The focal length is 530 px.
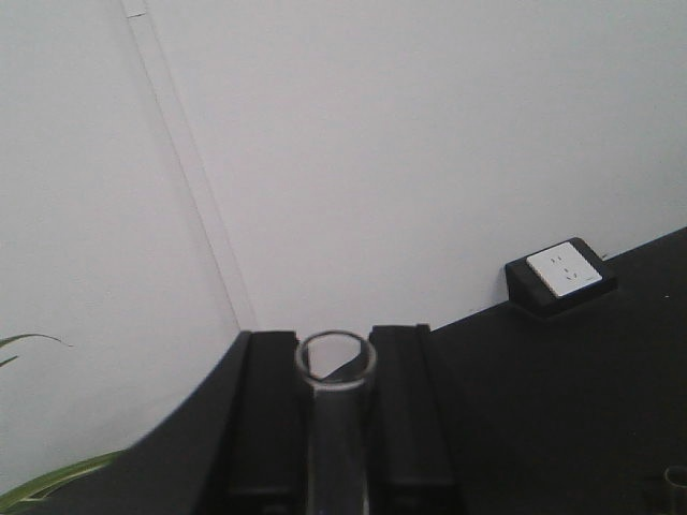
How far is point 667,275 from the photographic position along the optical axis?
87.1 cm

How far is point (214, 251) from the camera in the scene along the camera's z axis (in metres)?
0.731

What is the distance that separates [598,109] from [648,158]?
14.9cm

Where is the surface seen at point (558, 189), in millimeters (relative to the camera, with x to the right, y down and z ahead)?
(374, -75, 892)

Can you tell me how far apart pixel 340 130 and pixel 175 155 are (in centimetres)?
22.7

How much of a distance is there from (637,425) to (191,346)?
1.855 ft

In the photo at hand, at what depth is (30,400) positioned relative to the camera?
2.308 feet

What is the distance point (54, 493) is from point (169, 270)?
0.940 ft

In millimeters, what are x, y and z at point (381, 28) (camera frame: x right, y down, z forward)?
(65, -283, 733)

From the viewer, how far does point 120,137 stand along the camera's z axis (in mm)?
660

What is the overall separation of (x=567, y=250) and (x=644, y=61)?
1.103 feet

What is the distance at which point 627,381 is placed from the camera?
669mm

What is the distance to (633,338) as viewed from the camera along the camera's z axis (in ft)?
2.439

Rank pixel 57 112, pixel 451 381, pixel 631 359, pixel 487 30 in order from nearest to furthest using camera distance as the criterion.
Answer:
pixel 451 381
pixel 57 112
pixel 631 359
pixel 487 30

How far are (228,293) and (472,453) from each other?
69.2 centimetres

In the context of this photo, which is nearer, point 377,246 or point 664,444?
point 664,444

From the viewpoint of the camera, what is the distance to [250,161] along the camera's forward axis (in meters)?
0.718

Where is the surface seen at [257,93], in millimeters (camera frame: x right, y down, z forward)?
(-101, -185, 700)

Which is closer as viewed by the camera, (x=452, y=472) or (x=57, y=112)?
(x=452, y=472)

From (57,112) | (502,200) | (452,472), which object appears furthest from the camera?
(502,200)

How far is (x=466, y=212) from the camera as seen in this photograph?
33.35 inches

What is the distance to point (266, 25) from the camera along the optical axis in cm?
68.3

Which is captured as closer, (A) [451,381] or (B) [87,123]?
(A) [451,381]
